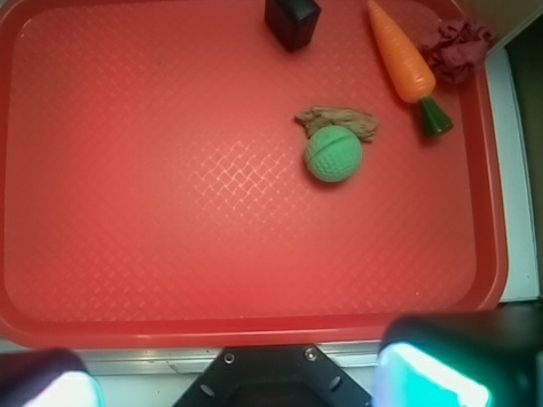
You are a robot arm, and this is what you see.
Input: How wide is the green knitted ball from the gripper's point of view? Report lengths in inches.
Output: About 1.6 inches across.
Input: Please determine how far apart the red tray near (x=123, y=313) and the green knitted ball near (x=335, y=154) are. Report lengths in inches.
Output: ~7.7 inches
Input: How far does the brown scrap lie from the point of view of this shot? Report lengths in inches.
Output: It's about 11.3 inches away.
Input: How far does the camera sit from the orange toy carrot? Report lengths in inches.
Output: About 11.5 inches from the camera.
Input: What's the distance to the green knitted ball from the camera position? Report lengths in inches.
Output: Around 10.4 inches.
